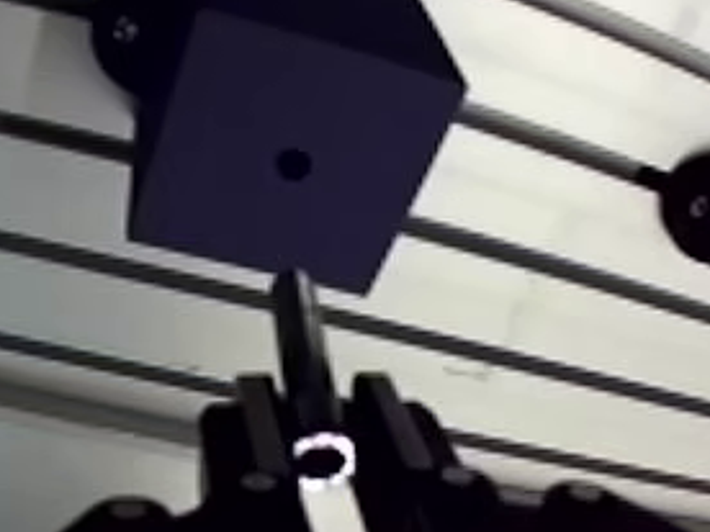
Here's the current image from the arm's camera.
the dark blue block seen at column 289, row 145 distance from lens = 26.3 centimeters
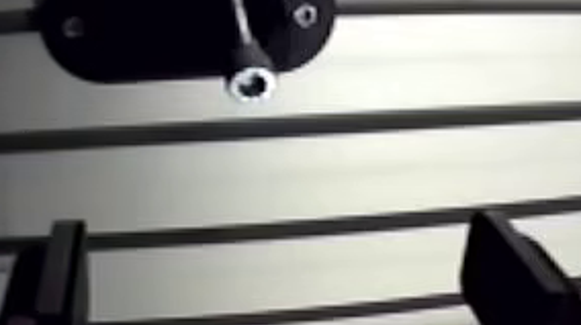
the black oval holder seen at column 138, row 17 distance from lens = 26.1 centimeters
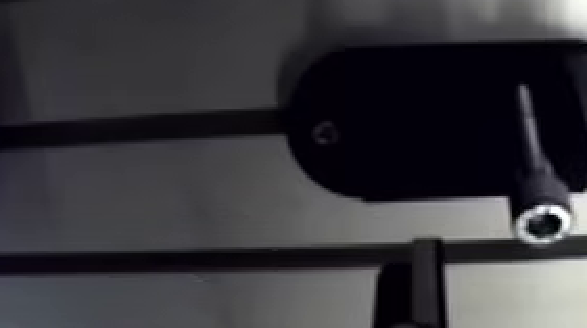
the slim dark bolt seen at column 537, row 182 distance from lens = 18.7 centimeters
